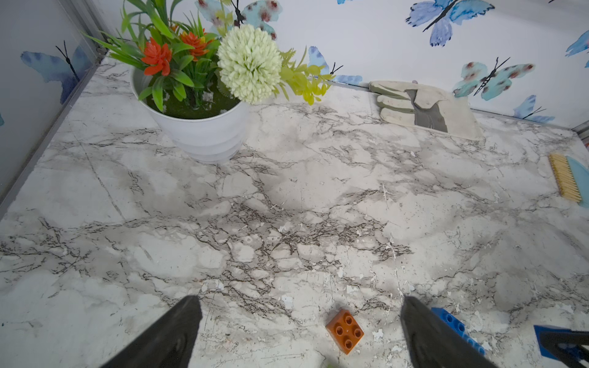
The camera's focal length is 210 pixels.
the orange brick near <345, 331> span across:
3.3 centimeters.
